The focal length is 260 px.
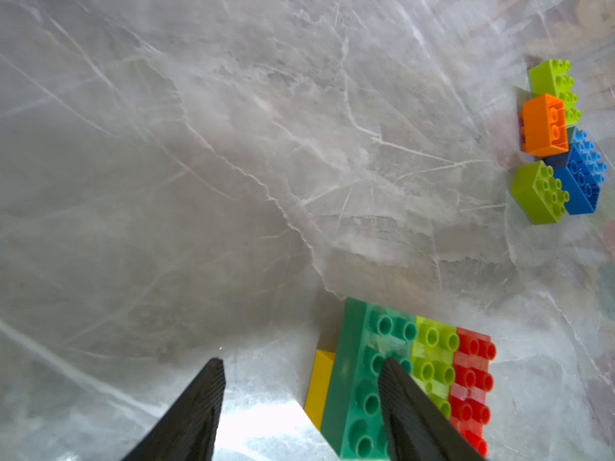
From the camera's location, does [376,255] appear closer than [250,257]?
No

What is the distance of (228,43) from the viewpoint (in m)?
0.143

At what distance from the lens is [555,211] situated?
0.794 feet

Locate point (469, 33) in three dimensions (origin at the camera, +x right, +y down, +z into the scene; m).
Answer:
(0.149, -0.170, 0.240)

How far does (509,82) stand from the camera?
0.263 metres

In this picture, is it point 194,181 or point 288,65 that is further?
point 288,65

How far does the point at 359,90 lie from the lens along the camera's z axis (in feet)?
0.593

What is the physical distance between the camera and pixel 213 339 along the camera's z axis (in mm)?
129

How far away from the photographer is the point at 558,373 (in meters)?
0.261

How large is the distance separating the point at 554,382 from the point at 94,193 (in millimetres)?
393

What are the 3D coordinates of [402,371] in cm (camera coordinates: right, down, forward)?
(3.1, 4.3, 8.6)

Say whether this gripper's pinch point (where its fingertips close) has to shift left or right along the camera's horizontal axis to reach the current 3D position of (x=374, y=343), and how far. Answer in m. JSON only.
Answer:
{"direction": "right", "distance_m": 0.034}

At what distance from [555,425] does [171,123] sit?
1.294 feet

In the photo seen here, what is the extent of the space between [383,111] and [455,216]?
99mm

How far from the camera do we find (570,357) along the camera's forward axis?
273 millimetres

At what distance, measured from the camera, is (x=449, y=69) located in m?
0.224

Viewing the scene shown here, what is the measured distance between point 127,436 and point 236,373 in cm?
5.0

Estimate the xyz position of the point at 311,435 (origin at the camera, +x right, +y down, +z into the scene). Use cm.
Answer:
(0.2, 10.9, 14.8)

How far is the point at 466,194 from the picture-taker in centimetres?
22.1

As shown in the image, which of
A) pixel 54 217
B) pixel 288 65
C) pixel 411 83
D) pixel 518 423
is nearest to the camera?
pixel 54 217

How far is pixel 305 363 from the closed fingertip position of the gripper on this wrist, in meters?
0.058

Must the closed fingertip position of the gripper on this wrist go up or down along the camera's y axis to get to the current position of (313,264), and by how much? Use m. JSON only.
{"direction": "up", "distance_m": 0.031}

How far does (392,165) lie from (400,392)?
14.4 cm

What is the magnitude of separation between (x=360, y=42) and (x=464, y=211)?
149 mm

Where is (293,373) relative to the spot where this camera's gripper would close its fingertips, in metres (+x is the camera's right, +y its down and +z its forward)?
(-0.006, 0.026, 0.050)

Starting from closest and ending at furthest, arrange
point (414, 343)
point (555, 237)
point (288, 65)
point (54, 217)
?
point (54, 217), point (414, 343), point (288, 65), point (555, 237)

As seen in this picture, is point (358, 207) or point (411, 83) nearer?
point (358, 207)
